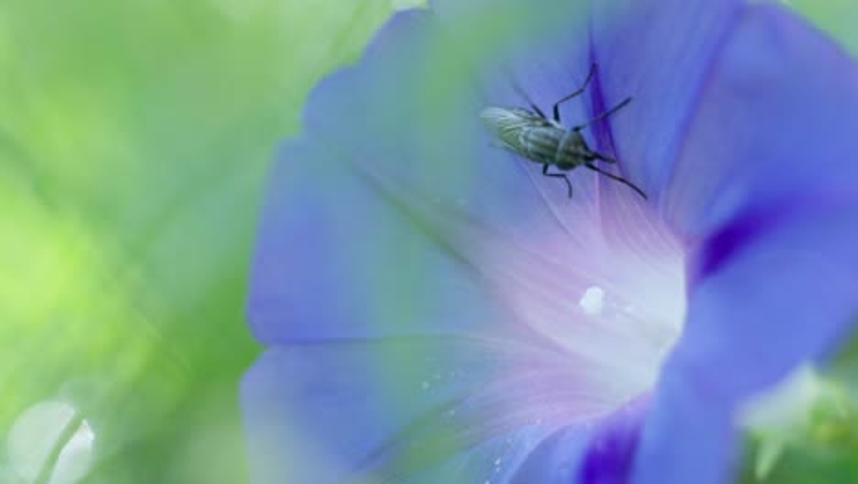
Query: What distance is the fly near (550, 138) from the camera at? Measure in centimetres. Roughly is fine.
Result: Approx. 14 centimetres.
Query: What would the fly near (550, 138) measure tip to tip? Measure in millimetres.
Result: Approx. 13 millimetres.
